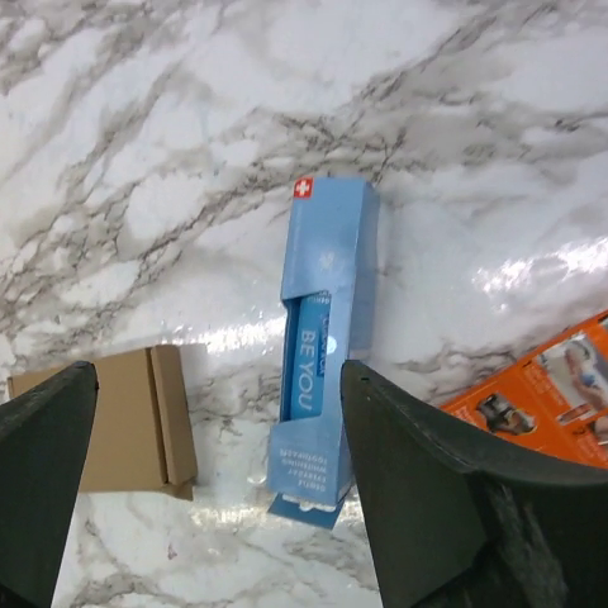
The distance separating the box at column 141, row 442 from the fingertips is 16.3 centimetres.
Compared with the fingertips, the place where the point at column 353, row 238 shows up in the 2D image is higher.
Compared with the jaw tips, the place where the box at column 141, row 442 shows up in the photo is lower.
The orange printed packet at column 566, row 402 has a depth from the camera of 20.1 centimetres.
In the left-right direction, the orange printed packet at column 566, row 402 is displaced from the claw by 14.1 centimetres to the right.
